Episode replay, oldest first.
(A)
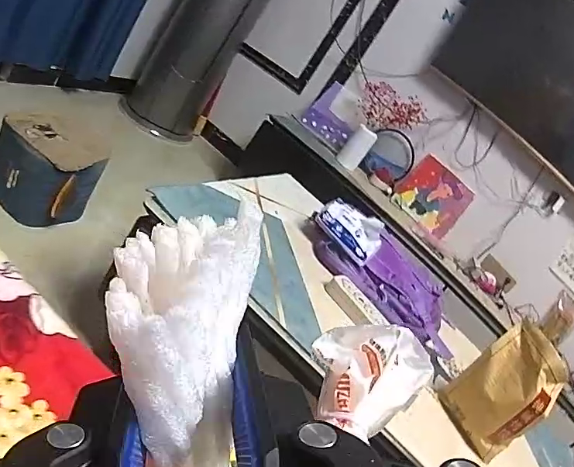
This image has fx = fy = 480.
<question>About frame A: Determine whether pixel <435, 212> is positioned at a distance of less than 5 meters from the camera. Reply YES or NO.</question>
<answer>YES</answer>
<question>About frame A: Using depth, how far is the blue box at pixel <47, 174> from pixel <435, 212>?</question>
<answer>1.62 meters</answer>
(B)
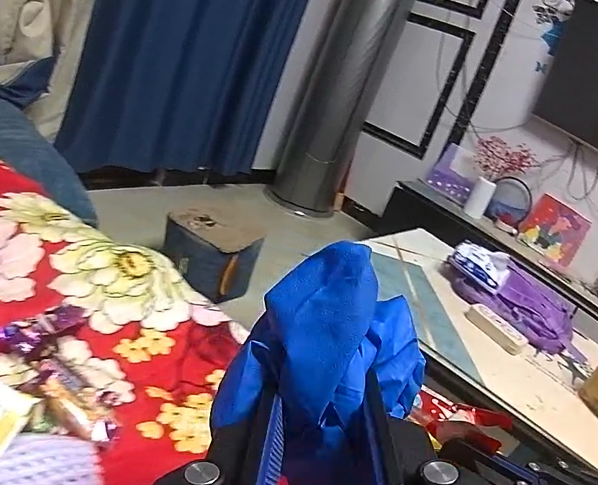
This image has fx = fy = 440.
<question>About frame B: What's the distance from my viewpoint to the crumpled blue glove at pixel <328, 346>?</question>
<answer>0.10 meters</answer>
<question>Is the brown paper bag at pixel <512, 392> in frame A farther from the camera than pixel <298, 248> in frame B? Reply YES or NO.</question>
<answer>NO</answer>
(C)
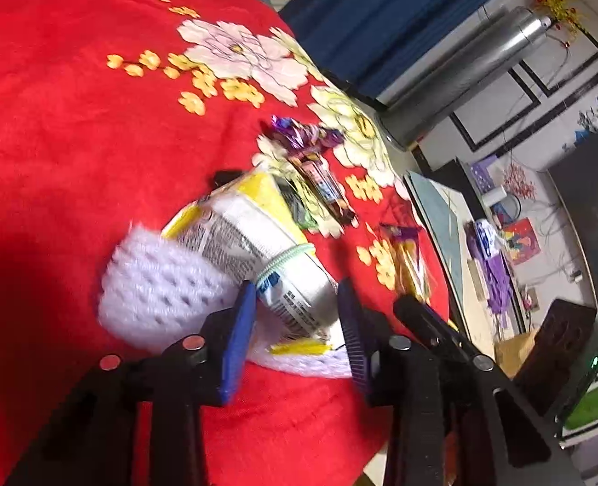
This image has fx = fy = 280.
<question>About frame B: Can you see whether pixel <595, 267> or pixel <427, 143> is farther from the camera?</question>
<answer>pixel <427, 143></answer>
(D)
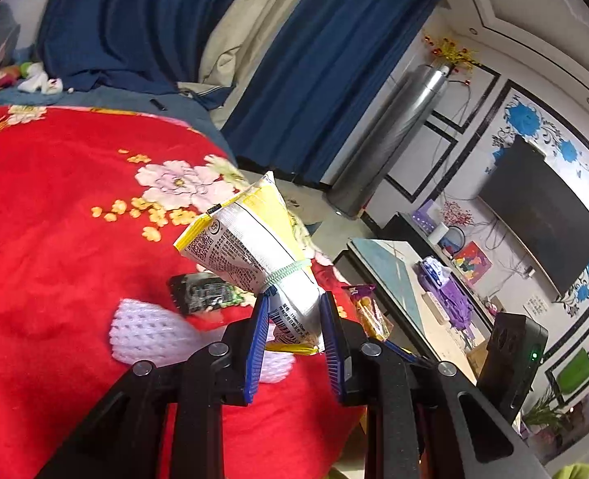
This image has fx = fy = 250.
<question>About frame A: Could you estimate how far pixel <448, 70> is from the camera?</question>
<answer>1.98 meters</answer>
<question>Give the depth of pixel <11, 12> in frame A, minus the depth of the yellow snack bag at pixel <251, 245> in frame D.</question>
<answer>1.39 meters</answer>
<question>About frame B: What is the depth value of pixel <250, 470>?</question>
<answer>0.07 meters</answer>
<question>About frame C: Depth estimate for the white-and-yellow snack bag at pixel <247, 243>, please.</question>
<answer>0.11 meters</answer>
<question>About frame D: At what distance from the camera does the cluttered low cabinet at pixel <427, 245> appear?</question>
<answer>1.78 meters</answer>
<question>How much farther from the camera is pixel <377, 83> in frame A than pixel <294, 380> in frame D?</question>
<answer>1.95 meters</answer>
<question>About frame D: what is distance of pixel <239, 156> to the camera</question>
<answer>1.94 meters</answer>
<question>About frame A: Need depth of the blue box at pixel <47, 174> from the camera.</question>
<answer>1.12 meters</answer>
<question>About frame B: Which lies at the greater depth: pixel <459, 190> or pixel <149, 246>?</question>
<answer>pixel <459, 190></answer>
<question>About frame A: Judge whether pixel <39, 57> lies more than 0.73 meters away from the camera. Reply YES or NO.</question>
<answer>YES</answer>
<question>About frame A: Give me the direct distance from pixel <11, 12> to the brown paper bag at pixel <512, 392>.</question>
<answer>2.02 meters</answer>
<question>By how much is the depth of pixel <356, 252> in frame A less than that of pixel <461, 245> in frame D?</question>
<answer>0.80 meters</answer>
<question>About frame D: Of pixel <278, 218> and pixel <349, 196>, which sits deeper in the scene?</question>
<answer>pixel <349, 196></answer>
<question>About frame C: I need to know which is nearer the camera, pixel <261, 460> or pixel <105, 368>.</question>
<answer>pixel <105, 368></answer>
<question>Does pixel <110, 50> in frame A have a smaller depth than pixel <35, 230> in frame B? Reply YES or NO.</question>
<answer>NO</answer>
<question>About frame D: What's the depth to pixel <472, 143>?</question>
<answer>1.81 meters</answer>
